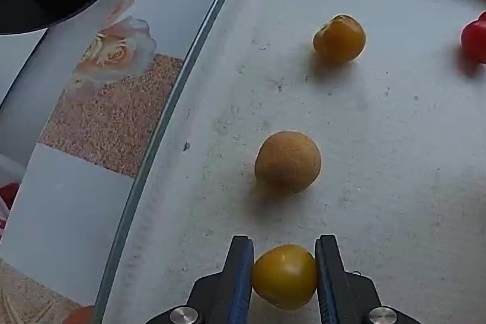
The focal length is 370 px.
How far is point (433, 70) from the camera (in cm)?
17.5
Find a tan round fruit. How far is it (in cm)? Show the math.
Position in the image: (288, 157)
Endpoints: (259, 150), (319, 170)
Size in the image = sqrt((319 - 259)^2 + (170 - 150)^2) = 63 px
Physical size ≈ 2.4 cm
Depth = focal length * physical size / size in the image = 370 * 2.4 / 63 = 14.1 cm
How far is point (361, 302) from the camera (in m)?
0.084
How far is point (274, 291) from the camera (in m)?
0.107
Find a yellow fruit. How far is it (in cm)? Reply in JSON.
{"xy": [285, 272], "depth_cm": 10.8}
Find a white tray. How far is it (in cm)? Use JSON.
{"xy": [473, 233], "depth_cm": 14.8}
